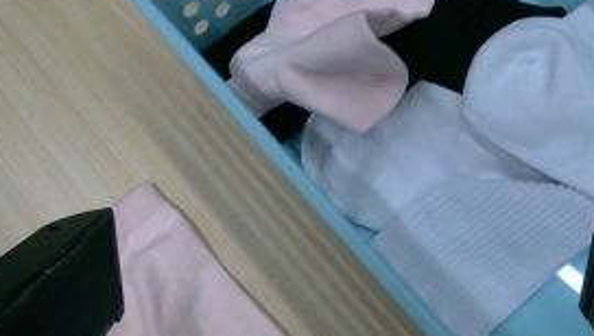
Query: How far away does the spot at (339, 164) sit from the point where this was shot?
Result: roughly 23.5 cm
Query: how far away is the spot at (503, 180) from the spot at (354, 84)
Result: roughly 8.8 cm
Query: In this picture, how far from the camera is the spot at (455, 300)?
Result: roughly 22.5 cm
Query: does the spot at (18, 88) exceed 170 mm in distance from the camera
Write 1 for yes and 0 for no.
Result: 1
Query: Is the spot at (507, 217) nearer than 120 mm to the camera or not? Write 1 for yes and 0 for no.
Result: 0
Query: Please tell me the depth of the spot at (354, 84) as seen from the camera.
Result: roughly 21.6 cm
